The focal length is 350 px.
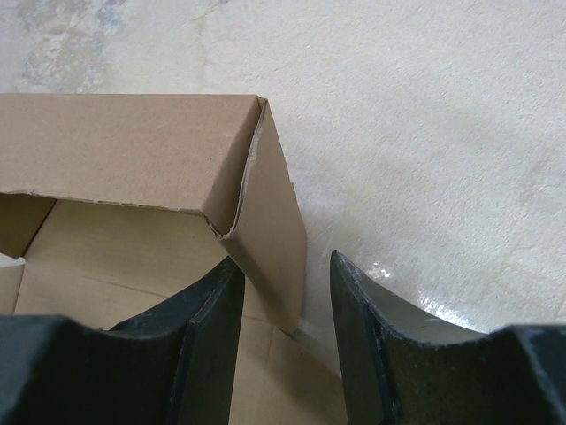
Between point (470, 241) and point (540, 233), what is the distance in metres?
0.030

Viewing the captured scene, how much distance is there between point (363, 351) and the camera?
3.18 inches

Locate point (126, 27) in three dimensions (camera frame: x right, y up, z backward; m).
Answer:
(-0.123, 0.144, -0.259)

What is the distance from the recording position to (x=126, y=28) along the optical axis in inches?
10.20

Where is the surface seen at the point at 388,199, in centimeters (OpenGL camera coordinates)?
(5.1, 0.9, -18.1)

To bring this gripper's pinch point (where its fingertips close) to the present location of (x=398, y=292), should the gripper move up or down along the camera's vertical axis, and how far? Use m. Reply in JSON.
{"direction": "down", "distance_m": 0.019}

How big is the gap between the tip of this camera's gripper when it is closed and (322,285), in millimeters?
39

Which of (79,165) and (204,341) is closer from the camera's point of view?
(204,341)

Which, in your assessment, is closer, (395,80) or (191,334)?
(191,334)

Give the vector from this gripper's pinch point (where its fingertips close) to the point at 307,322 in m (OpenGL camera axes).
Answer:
(0.010, -0.035, -0.028)

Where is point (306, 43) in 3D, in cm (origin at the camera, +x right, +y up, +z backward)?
(1.0, 10.8, -21.5)

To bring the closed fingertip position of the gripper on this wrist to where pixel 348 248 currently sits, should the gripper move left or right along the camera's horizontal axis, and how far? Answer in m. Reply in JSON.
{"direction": "right", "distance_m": 0.032}

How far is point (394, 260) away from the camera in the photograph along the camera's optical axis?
173mm

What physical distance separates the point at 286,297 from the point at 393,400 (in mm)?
90

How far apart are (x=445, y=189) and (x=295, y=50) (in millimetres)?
124

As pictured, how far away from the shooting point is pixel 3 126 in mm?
118

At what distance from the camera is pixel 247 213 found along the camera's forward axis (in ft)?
0.325

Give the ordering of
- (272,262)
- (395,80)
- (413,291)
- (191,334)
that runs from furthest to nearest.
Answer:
1. (395,80)
2. (413,291)
3. (272,262)
4. (191,334)

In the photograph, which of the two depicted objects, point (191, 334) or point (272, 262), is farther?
point (272, 262)

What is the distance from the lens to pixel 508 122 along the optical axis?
0.174 meters

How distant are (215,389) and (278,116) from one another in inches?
6.31

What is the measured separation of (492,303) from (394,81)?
4.95 inches

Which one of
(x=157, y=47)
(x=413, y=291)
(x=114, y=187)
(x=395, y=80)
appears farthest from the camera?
(x=157, y=47)

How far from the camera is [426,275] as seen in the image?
0.168 meters

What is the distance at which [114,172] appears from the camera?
0.097 m

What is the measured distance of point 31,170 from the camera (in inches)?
4.01

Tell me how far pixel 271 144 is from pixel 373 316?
0.064m
